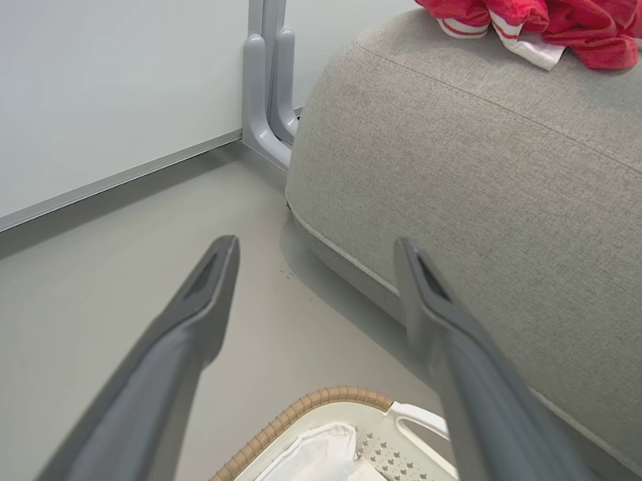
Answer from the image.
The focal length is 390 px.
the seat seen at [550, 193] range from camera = 300 mm.
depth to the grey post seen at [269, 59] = 676 mm.
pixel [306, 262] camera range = 567 mm.
